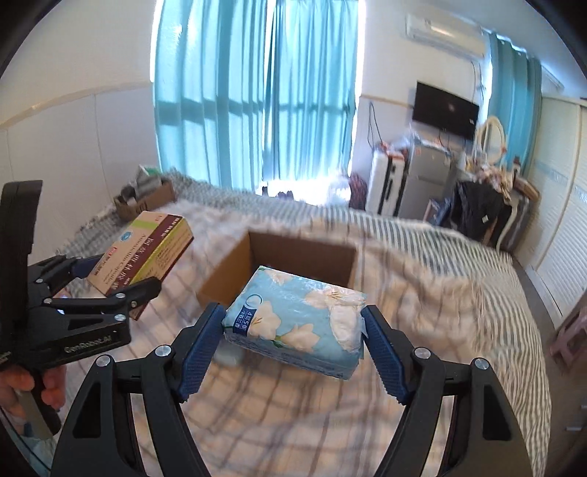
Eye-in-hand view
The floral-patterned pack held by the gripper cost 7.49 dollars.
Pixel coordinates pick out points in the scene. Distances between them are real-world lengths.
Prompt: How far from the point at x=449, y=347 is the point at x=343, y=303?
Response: about 300 mm

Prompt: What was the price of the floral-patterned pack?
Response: 7.49 dollars

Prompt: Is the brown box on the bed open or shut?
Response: The brown box is open.

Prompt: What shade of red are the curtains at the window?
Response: They aren't red; they're light blue.

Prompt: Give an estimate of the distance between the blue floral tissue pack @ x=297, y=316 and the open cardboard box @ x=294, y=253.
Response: about 334 mm

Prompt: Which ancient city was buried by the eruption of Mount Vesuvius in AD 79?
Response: Pompeii

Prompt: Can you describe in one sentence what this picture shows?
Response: A black gripper holds a floral-patterned pack above a bed with a brown box on it, while another gripper at the left holds a second package in a bedroom with curtained windows.

